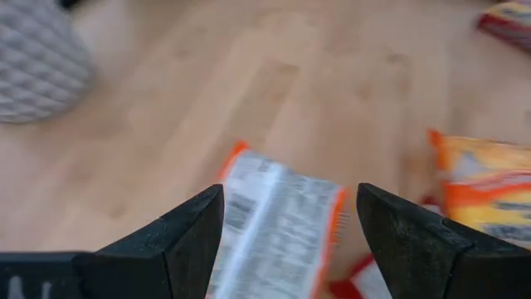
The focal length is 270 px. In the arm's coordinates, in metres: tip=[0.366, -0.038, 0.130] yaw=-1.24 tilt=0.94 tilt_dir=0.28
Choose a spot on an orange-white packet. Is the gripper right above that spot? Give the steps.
Orange-white packet: pixel (278, 220)
Spot straight below the gripper: (272, 257)
Offset right in the image: about 0.004 m
Offset up in the image: about 0.028 m
Image right, in the arm's axes = (cos(yaw), sin(yaw)) = (cos(-1.24), sin(-1.24)) = (0.325, -0.946)
Image up, in the arm's axes = (-sin(yaw), cos(yaw)) = (0.946, 0.325)
Move = offset right * image right + offset up * image up = 0.004 * (0.325, -0.946) + 0.028 * (0.946, 0.325) = (0.028, 0.005) m
Goal = tip + move = (0.366, -0.038) + (0.028, 0.005) = (0.394, -0.033) m
Length of the move = sqrt(0.028^2 + 0.005^2) = 0.028 m
Lined up (within 0.02 m)? 0.028 >= 0.02, so no
